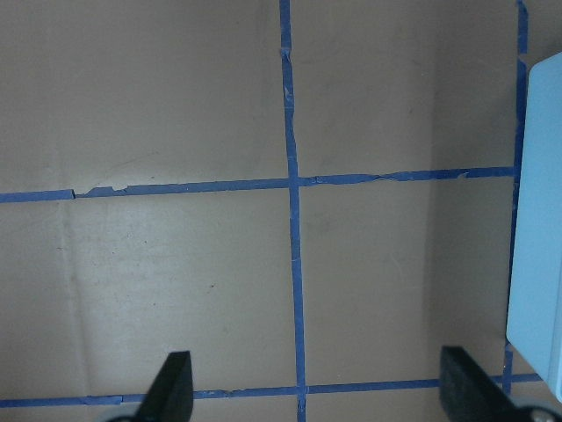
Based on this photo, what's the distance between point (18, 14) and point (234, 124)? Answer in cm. about 23.7 centimetres
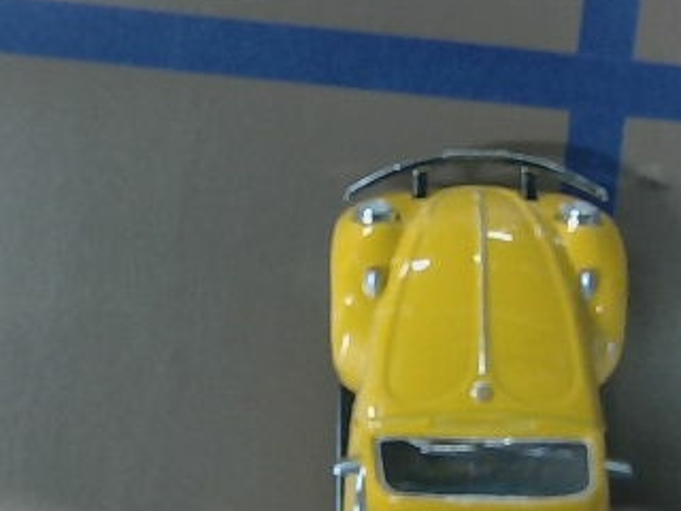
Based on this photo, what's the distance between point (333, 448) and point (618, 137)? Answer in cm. about 7.6 centimetres
